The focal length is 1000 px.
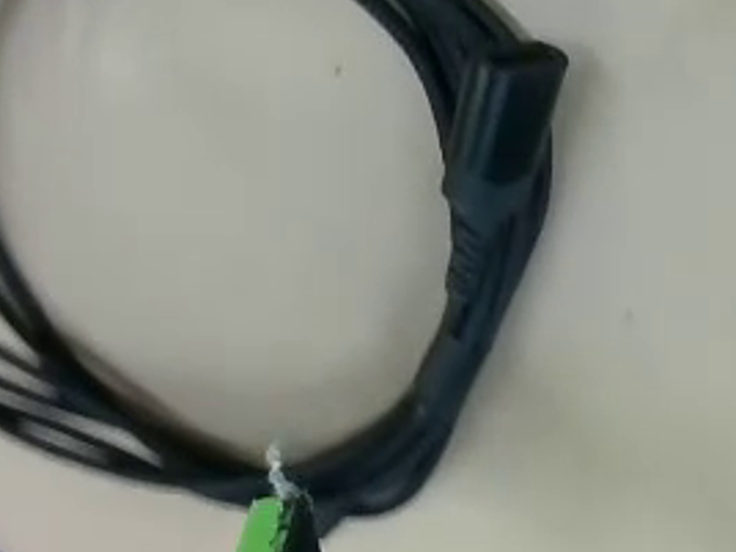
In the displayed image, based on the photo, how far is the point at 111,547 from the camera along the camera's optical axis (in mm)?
299

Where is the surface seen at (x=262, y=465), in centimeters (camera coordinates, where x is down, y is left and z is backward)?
(5.0, 2.8, -25.9)

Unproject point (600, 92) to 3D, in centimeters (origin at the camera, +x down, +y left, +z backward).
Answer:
(-3.7, -4.6, -19.2)

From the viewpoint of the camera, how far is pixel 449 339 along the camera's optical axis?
20.9 cm

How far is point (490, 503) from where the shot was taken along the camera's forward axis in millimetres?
247

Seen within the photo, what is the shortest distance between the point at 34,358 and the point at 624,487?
158mm

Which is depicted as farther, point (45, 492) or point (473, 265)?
point (45, 492)

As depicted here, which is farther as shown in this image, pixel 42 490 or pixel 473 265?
pixel 42 490

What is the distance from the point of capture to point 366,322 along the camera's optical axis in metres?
0.233

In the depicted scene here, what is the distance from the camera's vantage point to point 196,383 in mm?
257

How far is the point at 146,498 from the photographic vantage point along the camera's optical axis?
11.17 inches

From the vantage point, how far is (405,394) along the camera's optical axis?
232mm

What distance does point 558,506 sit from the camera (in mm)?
242

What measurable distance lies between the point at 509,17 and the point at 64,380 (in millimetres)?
148

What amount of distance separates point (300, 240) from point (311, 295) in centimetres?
1.4

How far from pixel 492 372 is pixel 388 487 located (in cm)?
3.8

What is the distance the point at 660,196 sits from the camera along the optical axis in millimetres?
198

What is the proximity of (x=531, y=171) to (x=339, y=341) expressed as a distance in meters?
0.077

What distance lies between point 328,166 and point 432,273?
33 millimetres

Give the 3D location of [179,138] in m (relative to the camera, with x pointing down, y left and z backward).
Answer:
(-0.031, 0.043, -0.225)
